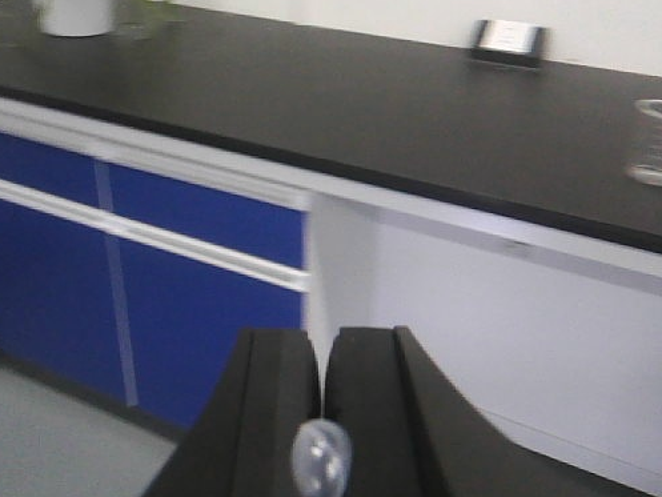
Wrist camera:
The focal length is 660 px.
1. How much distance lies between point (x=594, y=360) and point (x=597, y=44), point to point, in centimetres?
62.0 cm
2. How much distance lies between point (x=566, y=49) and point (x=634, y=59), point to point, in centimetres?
12.9 cm
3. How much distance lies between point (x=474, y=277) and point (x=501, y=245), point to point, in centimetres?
9.1 cm
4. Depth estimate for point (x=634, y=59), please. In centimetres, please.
129.7 cm
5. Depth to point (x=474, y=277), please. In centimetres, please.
127.0 cm
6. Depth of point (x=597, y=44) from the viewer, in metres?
1.309 m
